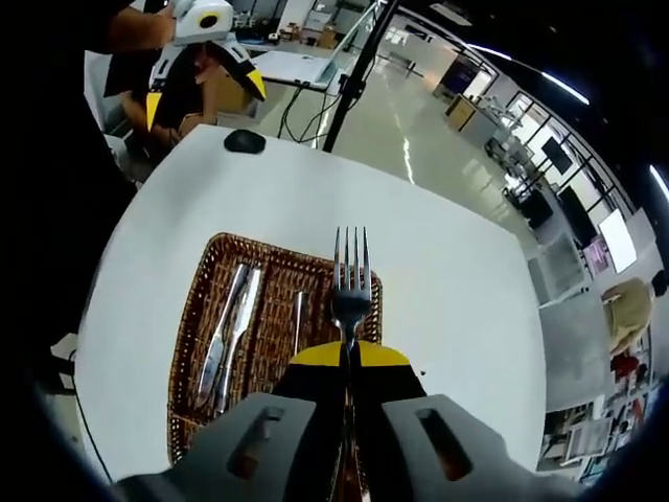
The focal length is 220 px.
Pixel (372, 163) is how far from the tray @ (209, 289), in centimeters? My estimate is 205cm.
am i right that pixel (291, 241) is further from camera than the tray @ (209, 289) Yes.
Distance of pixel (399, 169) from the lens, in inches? Somewhere near 86in.
